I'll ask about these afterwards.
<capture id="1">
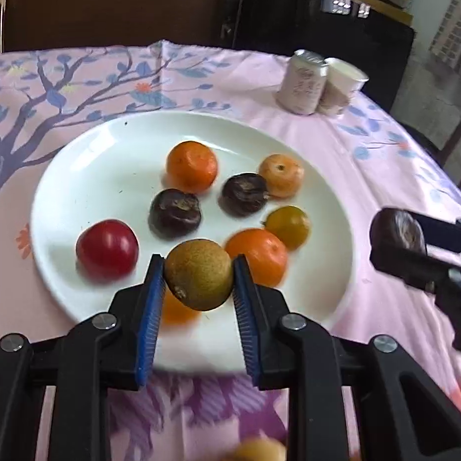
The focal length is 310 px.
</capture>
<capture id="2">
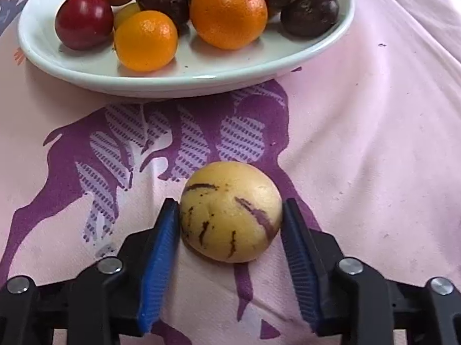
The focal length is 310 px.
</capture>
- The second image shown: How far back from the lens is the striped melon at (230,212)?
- 103 millimetres
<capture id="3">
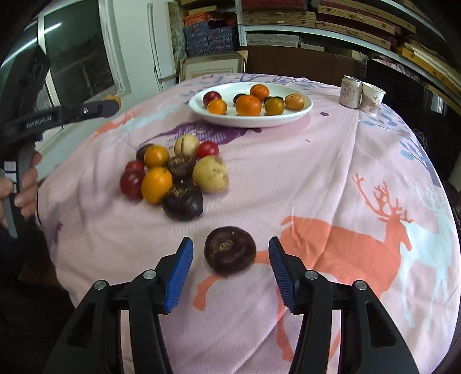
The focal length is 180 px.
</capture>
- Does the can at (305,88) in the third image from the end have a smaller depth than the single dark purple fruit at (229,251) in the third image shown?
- no
